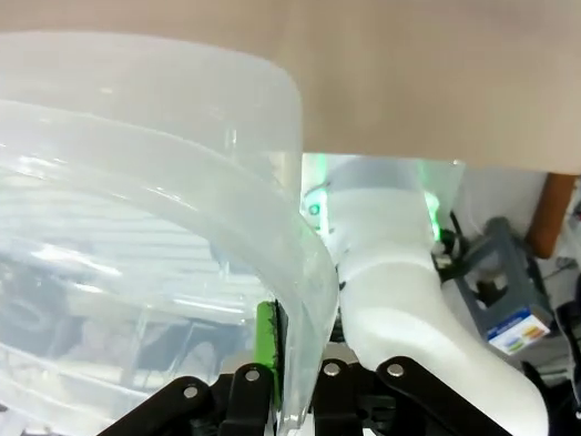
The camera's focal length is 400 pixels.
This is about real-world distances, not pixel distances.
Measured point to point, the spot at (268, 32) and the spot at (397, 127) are 13.2 centimetres apart.
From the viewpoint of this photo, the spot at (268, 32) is 27.8 centimetres away.
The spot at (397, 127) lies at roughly 32.9 centimetres from the camera.
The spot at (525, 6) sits 24.8 centimetres from the camera.
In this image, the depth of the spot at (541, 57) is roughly 27.4 centimetres.
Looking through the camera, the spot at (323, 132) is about 33.6 centimetres away.
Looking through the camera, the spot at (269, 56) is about 29.1 centimetres away.
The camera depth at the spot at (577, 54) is 26.7 centimetres.
